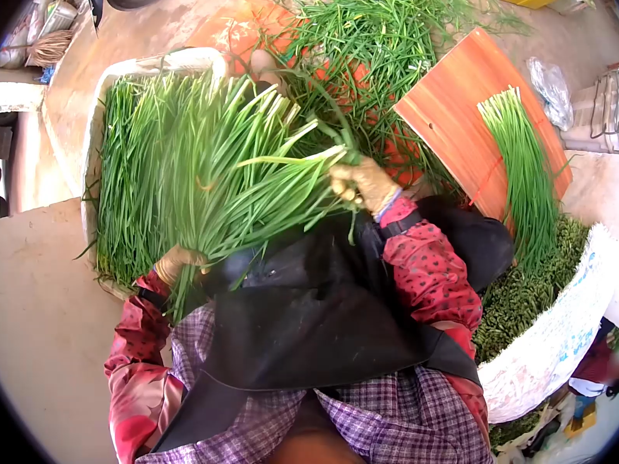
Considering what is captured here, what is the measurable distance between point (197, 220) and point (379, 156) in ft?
1.818

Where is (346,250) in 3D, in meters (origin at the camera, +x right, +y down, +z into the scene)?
(0.073, 0.037, 0.471)

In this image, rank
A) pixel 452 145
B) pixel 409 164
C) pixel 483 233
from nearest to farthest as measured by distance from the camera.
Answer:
pixel 483 233 < pixel 452 145 < pixel 409 164

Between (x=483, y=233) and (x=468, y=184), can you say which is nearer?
(x=483, y=233)

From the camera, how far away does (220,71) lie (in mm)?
353

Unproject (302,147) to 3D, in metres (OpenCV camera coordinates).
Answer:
(-0.024, -0.259, 0.695)

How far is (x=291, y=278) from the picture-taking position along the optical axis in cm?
38.5

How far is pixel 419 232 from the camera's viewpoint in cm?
33.1

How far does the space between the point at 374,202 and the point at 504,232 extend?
25.7 cm

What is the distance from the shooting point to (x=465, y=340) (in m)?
0.245

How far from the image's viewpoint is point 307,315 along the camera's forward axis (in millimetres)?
237

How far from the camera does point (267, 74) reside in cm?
59.0

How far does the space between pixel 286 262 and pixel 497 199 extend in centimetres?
50.4

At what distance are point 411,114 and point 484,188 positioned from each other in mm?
244

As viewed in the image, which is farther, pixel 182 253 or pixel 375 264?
pixel 375 264

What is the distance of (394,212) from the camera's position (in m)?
0.345

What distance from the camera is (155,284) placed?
358 mm

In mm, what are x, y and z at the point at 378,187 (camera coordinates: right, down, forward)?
(102, -65, 339)

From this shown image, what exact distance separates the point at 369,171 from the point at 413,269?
0.161 meters

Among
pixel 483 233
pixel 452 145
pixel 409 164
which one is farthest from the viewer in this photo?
pixel 409 164

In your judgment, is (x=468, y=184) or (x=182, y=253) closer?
(x=182, y=253)

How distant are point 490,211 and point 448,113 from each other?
10.08 inches

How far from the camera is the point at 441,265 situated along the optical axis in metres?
0.319
